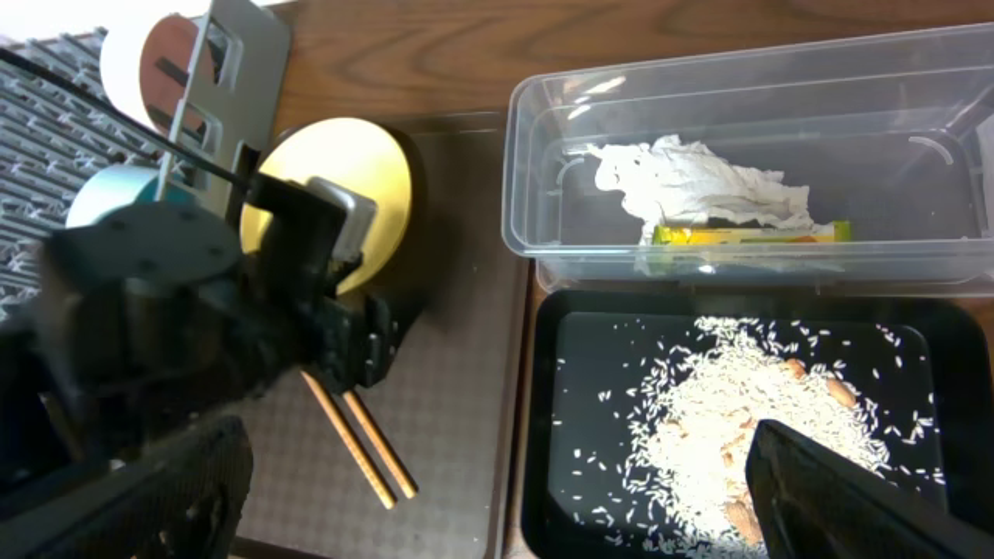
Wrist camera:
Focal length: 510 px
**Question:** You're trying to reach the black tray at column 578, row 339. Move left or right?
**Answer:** From what I can see, right.

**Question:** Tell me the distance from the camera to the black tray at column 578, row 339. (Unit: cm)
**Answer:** 39.5 centimeters from the camera.

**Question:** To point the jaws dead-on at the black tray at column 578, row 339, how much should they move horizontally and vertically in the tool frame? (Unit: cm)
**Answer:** Move 6.5 centimeters right and 13.6 centimeters down.

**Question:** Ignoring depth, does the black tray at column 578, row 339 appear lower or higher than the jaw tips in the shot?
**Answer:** The black tray at column 578, row 339 is higher in the shot.

